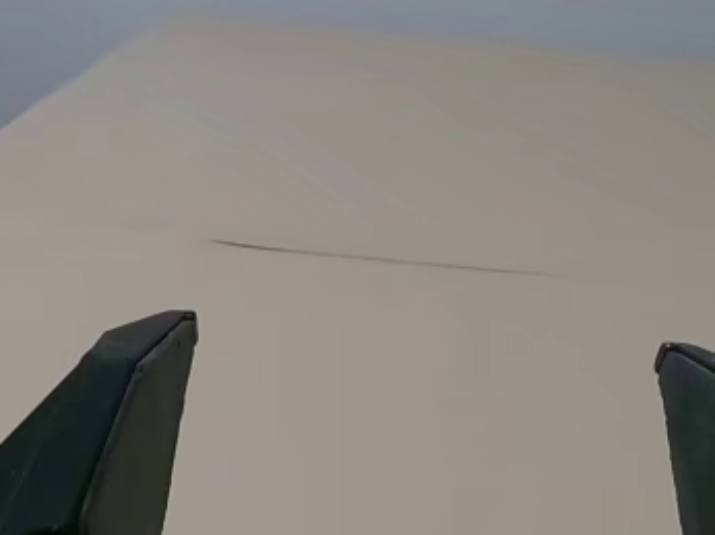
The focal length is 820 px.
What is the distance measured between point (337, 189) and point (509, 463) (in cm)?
26.3

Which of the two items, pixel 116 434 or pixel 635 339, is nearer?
pixel 116 434

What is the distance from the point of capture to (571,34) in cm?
98.0

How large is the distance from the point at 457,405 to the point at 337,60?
537 mm

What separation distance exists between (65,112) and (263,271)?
12.43 inches

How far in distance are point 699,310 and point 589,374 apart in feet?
0.274

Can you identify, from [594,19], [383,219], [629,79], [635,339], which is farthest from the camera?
[594,19]

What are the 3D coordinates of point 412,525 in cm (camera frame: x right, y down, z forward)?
(1.8, 8.3, 25.5)

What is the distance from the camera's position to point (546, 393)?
1.052 ft

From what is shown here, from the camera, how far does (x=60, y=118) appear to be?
0.632 m

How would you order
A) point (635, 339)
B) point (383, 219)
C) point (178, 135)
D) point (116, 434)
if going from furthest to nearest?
point (178, 135) > point (383, 219) > point (635, 339) > point (116, 434)

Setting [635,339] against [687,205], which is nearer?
[635,339]

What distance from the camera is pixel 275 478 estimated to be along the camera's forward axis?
0.274 m

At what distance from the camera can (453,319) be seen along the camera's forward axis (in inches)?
14.63

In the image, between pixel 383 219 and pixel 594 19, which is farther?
pixel 594 19

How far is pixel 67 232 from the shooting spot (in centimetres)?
45.3

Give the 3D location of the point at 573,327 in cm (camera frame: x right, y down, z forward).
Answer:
(9.8, 2.7, 36.6)

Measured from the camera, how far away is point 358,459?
0.932ft

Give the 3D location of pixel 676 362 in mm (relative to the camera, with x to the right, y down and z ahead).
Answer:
(45, 13, 113)

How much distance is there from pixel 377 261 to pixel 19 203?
22.2cm

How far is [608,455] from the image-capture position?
287mm

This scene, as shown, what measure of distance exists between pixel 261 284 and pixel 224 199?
109mm

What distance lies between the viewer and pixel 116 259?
1.383ft
